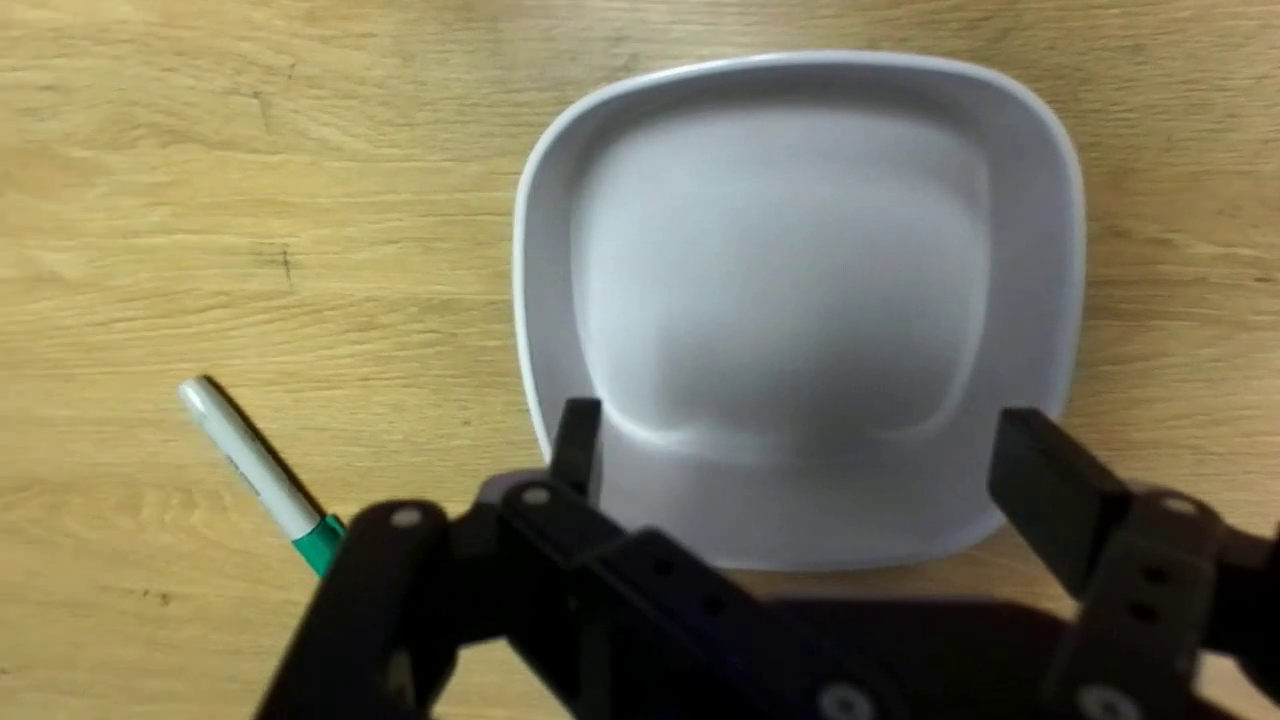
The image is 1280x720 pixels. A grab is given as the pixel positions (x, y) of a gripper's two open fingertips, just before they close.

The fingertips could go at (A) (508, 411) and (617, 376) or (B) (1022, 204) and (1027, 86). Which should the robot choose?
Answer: A

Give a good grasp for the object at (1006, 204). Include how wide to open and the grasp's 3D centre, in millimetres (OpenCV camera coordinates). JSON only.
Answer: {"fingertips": [[975, 187], [1076, 105]], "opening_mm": 37, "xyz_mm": [121, -69, 235]}

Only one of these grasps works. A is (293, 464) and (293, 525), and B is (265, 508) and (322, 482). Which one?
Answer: B

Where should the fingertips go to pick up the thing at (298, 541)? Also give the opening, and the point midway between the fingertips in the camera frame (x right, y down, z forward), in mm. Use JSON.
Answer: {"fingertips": [[229, 472], [291, 436]], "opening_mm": 42, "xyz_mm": [-183, 44, 347]}

